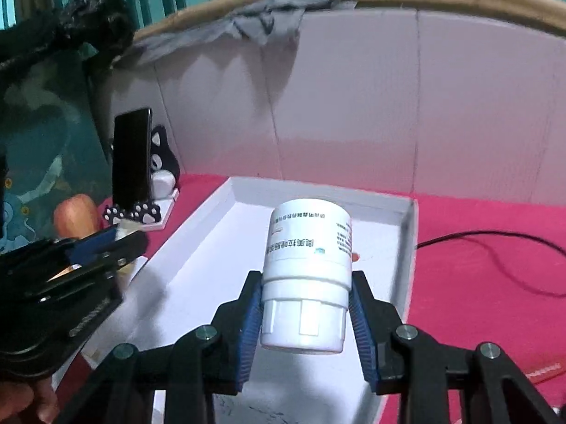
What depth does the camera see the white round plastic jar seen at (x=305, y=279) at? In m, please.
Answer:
0.100 metres
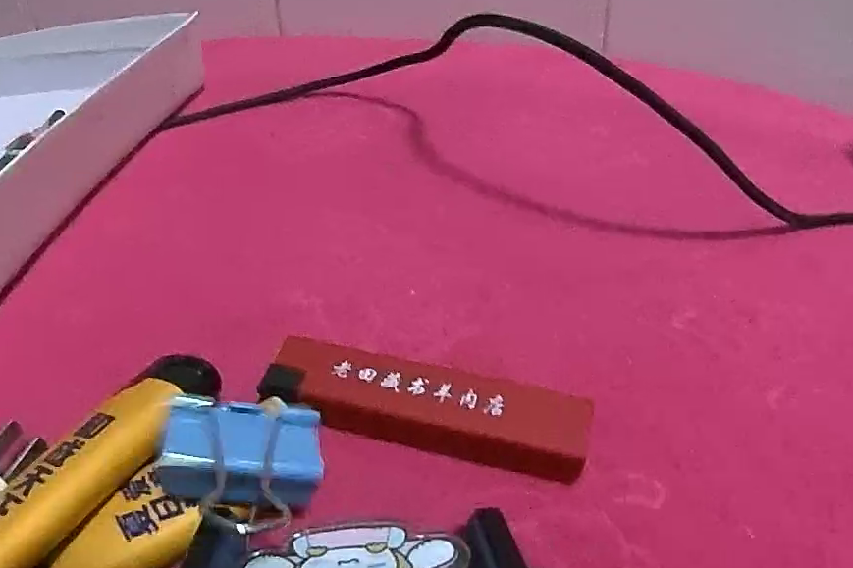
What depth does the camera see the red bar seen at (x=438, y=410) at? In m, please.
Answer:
0.135 metres
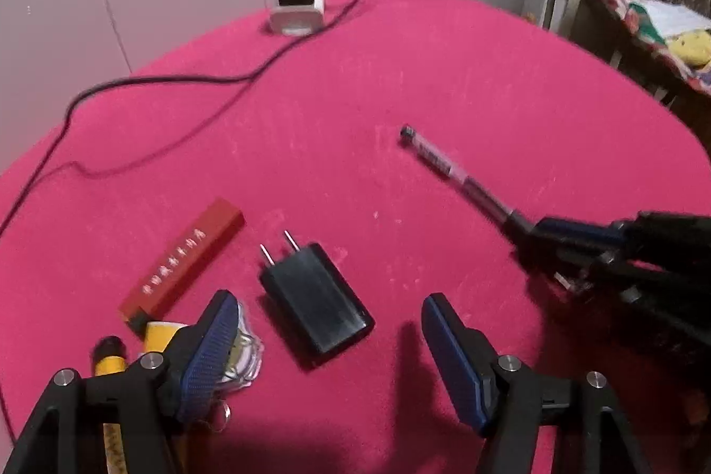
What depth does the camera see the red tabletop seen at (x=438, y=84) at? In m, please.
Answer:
0.238 metres
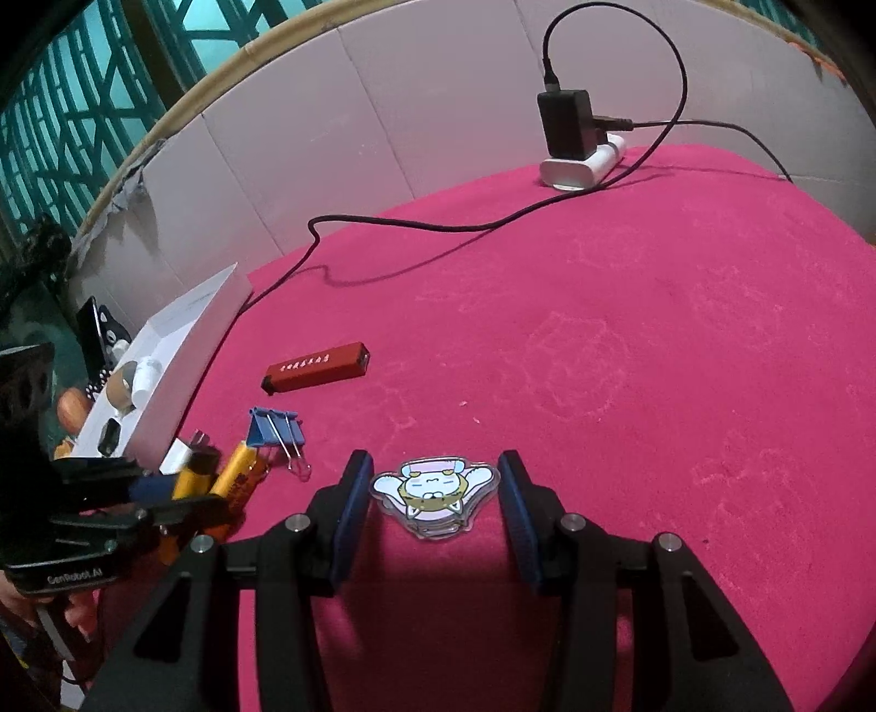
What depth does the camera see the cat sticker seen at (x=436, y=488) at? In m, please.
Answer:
0.108 metres
